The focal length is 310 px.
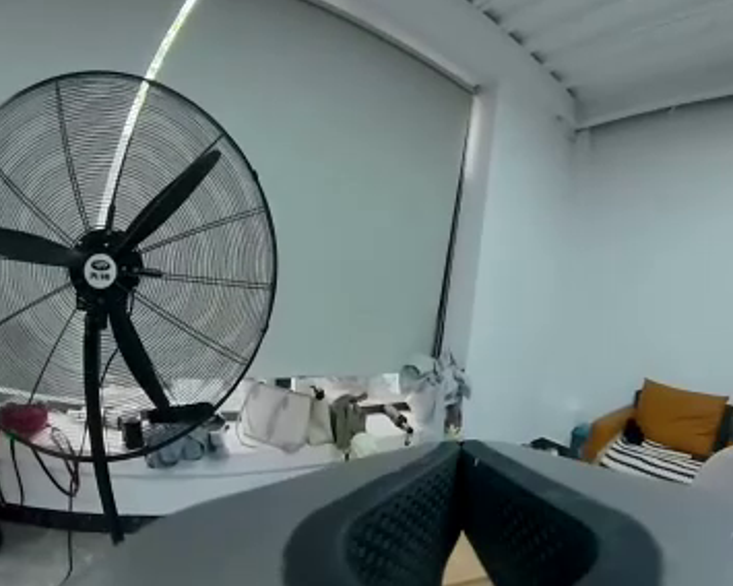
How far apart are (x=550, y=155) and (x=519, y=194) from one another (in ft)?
1.77

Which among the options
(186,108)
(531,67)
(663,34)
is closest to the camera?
(186,108)

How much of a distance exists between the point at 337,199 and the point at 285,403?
960 millimetres

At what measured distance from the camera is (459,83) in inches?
69.67

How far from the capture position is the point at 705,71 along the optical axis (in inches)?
37.79

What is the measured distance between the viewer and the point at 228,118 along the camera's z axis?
128.9 cm

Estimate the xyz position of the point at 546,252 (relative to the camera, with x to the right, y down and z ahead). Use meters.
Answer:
(1.231, -0.289, 1.912)

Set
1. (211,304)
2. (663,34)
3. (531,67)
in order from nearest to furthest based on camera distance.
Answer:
(211,304)
(663,34)
(531,67)

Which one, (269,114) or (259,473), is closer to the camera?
(259,473)

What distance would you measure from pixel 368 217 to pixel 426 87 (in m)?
0.93

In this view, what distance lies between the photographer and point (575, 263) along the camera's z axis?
6.572 feet

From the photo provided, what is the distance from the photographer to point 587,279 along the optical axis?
6.243ft

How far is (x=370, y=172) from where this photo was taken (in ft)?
5.25

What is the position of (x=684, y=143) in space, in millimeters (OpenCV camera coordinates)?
(2058, -1061, 1274)

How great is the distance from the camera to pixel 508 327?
1783mm

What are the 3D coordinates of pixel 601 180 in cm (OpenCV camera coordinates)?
(174.0, -89.1, 184.7)

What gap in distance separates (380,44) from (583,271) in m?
2.06

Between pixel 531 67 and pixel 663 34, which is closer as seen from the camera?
pixel 663 34

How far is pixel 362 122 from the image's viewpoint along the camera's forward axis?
1552 millimetres

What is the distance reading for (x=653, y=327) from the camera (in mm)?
1444

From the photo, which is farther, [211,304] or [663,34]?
[663,34]

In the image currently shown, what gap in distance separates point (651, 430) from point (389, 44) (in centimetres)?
275.0

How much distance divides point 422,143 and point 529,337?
143.5 centimetres
